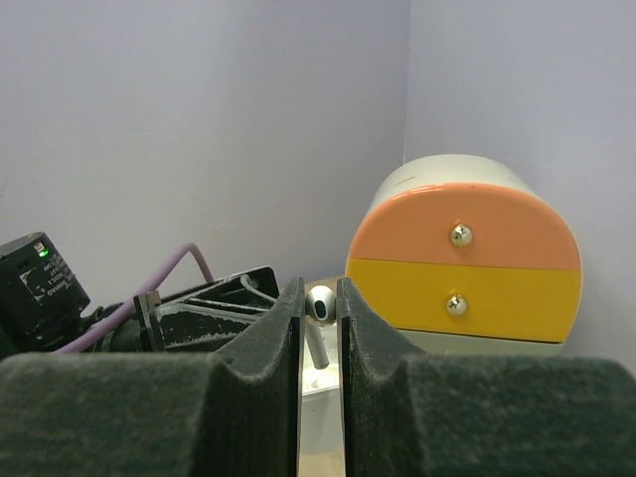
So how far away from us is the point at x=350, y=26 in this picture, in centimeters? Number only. 63.1
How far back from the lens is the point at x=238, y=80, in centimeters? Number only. 59.5
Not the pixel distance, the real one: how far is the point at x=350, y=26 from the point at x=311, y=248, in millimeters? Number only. 386
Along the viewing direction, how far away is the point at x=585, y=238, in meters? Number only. 0.448
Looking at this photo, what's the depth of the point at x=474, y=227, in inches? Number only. 14.3
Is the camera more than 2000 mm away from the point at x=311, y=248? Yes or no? No
